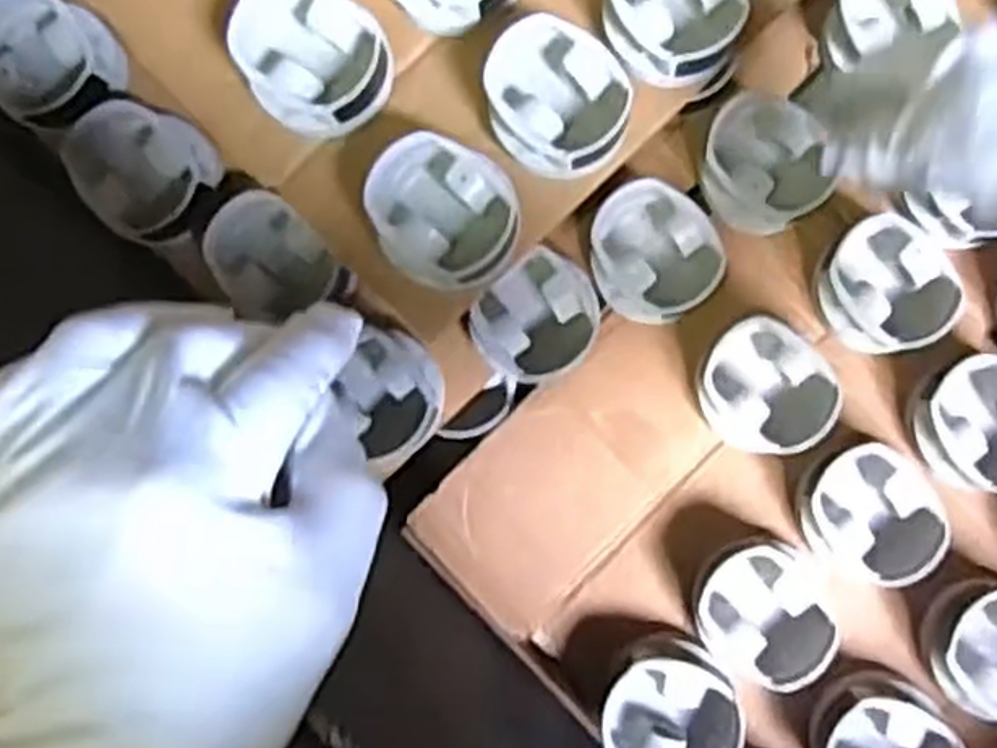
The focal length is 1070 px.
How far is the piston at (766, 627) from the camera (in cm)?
60.9
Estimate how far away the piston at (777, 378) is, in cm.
61.6
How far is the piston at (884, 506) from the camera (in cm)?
61.2
